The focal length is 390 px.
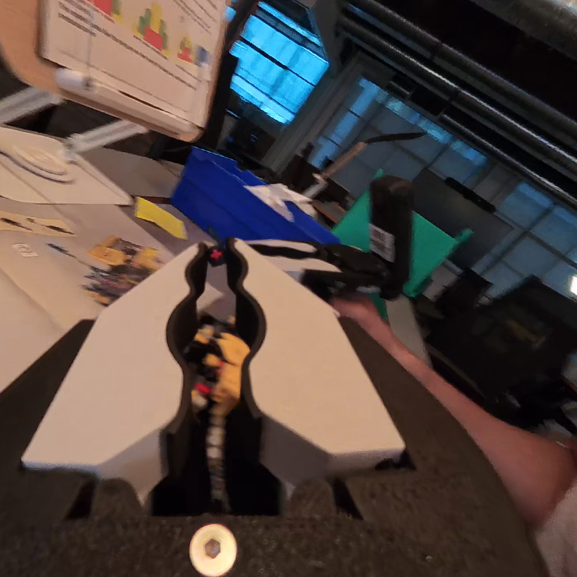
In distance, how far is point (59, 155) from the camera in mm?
484

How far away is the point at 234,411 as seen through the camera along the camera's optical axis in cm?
22.4

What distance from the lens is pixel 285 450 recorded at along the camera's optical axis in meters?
0.07

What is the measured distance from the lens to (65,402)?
0.221ft

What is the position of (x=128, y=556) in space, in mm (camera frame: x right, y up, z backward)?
(-21, -34, -47)

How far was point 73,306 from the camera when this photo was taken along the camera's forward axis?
0.857 ft

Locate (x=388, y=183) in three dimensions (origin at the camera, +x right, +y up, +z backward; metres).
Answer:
(0.086, 0.098, -0.384)

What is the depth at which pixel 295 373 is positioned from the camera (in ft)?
0.27

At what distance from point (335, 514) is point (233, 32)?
87.6cm

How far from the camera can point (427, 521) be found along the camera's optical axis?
0.06 m

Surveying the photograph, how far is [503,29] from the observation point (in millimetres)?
4567

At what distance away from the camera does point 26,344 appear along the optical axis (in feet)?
0.62

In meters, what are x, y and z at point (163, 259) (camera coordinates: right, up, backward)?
(-0.157, 0.035, -0.449)
